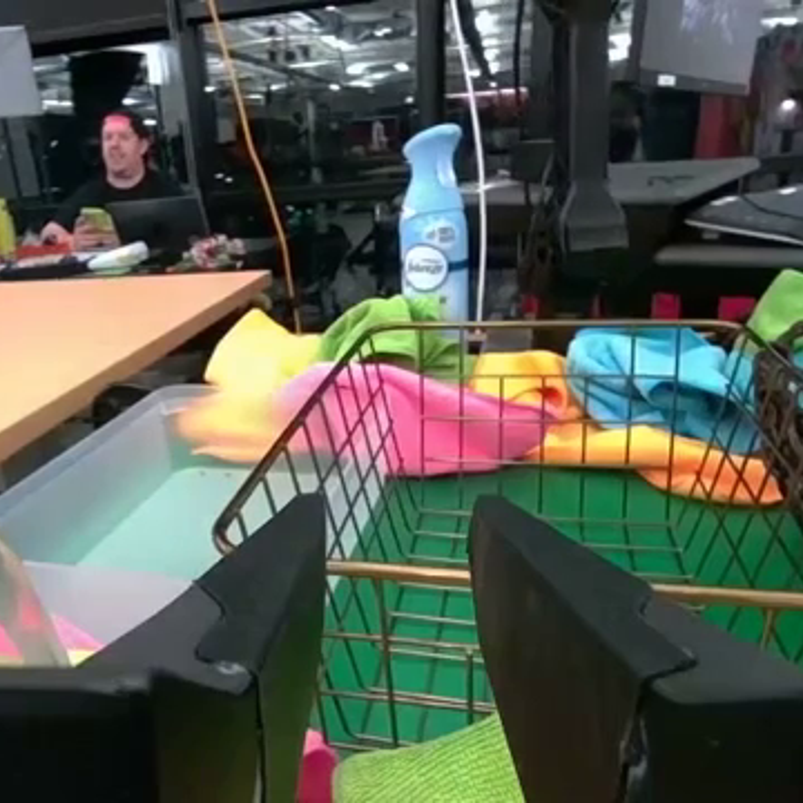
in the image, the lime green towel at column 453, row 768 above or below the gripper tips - Below
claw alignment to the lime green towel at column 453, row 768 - Right by 30 millimetres / down by 111 millimetres
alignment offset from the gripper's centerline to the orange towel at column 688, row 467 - Right by 239 millimetres / down by 145 millimetres
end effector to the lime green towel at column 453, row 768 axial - 62 millimetres
